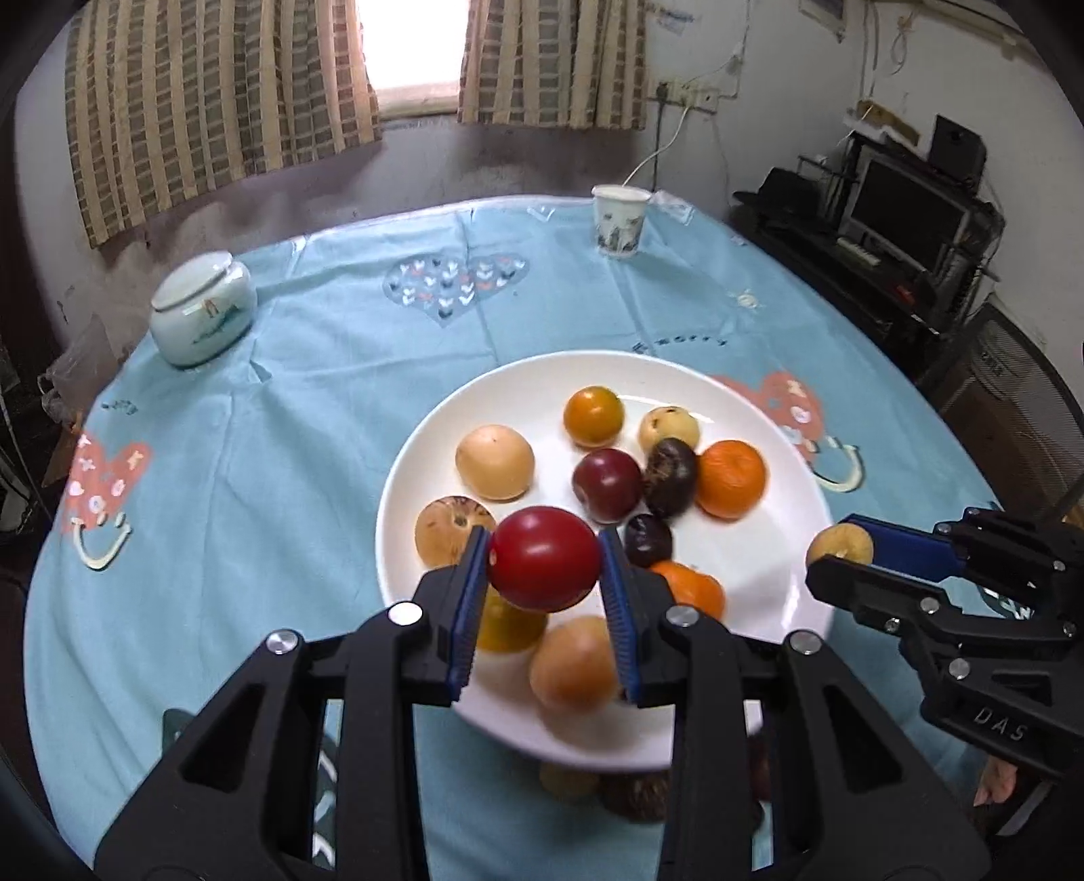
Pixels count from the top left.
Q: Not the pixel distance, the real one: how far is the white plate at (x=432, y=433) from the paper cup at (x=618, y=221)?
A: About 36.0 cm.
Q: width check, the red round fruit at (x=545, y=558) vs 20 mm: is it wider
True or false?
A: True.
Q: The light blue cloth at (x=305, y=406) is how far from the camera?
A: About 29.1 cm.
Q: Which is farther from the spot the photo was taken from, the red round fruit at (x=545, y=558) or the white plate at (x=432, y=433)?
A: The white plate.
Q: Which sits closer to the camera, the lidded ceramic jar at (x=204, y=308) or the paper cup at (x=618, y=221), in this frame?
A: The lidded ceramic jar.
